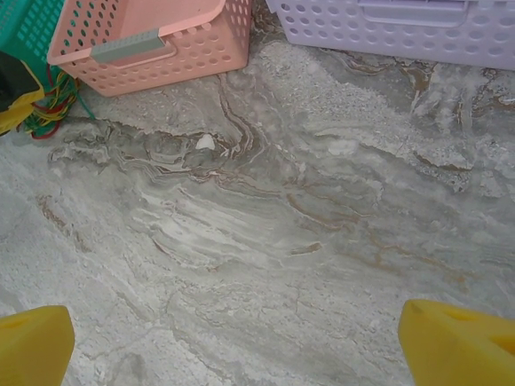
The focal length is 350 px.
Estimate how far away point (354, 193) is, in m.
0.28
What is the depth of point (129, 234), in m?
0.34
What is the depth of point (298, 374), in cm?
24.3
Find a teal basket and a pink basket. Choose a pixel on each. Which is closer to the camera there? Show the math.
Teal basket: at (28, 15), depth ≈ 39.9 cm
Pink basket: at (161, 33), depth ≈ 30.9 cm
Compare the depths: 30.9 < 39.9
Closer: pink basket
